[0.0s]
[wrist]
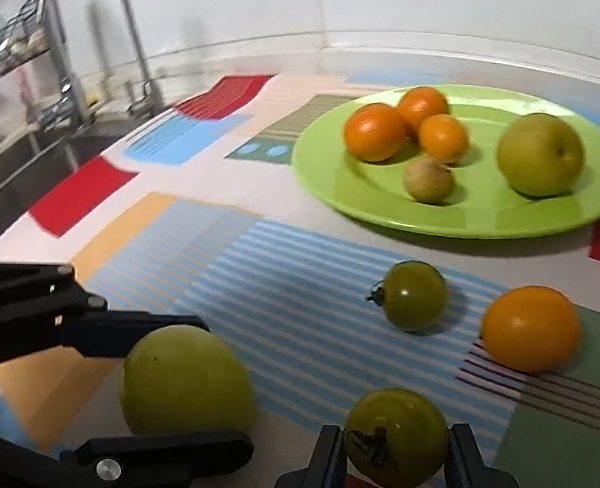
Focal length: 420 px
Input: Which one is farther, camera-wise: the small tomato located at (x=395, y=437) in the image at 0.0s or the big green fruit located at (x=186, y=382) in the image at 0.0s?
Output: the big green fruit
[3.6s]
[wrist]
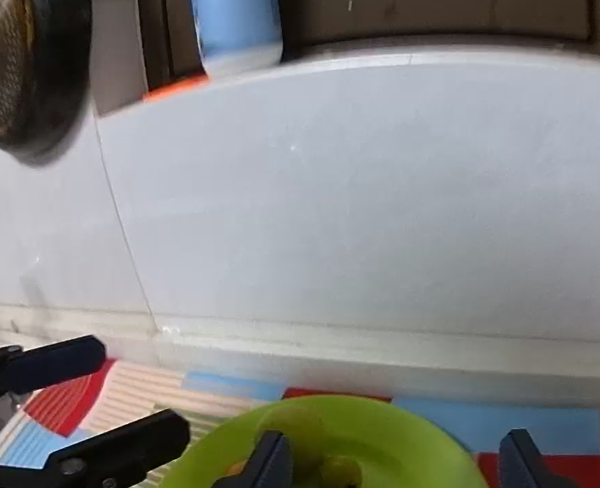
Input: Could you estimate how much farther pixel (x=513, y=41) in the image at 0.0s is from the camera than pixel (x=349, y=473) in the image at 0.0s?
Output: 19.1 cm
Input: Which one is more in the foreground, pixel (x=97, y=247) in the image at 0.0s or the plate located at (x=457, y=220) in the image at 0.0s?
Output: the plate located at (x=457, y=220) in the image at 0.0s
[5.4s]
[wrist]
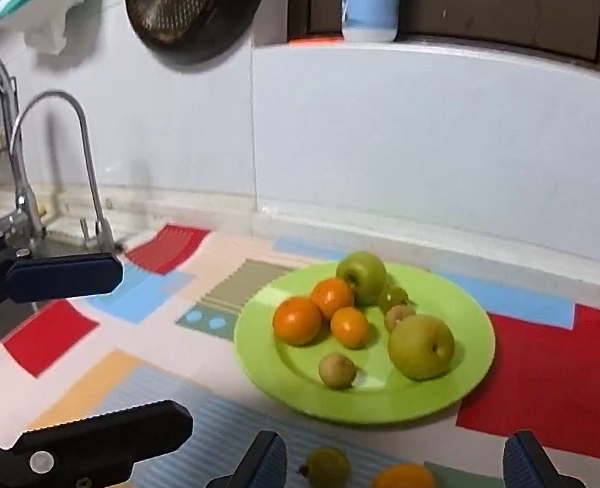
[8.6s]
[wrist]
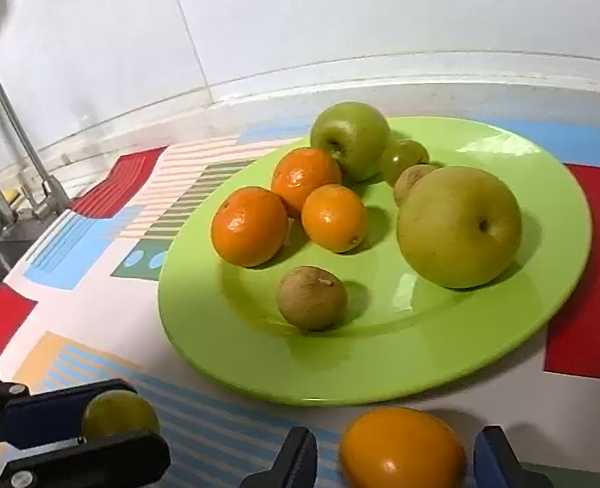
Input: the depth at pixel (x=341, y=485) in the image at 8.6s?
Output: 12.1 cm
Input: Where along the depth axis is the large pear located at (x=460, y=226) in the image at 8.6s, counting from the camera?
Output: 14.0 cm
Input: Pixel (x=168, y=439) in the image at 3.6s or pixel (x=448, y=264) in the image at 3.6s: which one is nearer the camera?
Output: pixel (x=168, y=439) in the image at 3.6s
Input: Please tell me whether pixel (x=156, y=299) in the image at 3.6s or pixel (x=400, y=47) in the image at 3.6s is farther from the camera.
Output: pixel (x=156, y=299) in the image at 3.6s
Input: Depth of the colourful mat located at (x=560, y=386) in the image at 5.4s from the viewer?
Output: 27.6 cm
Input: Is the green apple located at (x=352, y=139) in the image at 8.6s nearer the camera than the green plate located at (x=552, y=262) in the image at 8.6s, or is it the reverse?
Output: the green plate
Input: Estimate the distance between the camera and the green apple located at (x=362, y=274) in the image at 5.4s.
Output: 38.0 cm
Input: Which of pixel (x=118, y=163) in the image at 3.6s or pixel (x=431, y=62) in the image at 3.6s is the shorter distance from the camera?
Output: pixel (x=431, y=62) in the image at 3.6s
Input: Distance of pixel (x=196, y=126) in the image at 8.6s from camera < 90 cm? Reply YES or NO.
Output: YES
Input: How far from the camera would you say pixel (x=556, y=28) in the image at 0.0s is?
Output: 28.1 cm
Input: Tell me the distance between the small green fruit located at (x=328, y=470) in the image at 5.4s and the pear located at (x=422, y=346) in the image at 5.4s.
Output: 11.3 cm
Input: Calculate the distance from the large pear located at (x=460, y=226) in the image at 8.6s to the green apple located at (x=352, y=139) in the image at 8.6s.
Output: 10.9 cm
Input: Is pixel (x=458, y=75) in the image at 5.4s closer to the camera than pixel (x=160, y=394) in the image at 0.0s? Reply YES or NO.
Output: NO
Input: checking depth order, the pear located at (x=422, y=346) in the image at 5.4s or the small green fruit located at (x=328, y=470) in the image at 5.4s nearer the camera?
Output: the small green fruit
